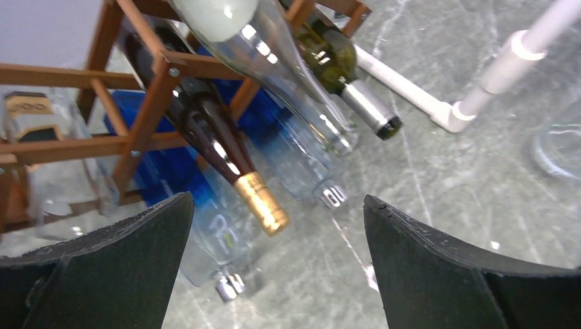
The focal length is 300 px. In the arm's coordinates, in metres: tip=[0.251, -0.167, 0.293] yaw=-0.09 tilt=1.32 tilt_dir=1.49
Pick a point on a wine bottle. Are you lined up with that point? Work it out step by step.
Wine bottle: at (196, 113)
Going straight down, the gripper lands at: (291, 265)
Error right in the picture ≈ -0.098 m
Error up in the picture ≈ 0.135 m
Picture right, in the arm's axes = (cos(yaw), sin(yaw)) = (cos(-0.09), sin(-0.09)) = (0.996, -0.090)
Picture up, in the arm's axes = (-sin(yaw), cos(yaw)) = (0.090, 0.996)
Move = error right · picture right + error up · picture up = -0.098 · (0.996, -0.090) + 0.135 · (0.090, 0.996) = (-0.085, 0.143) m
Target = tip + move = (0.251, -0.167) + (-0.085, 0.143) = (0.166, -0.024) m
Length of the move = √((-0.085)² + 0.143²) = 0.166 m
Lined up (within 0.02 m)? 0.166 ≥ 0.02, so no
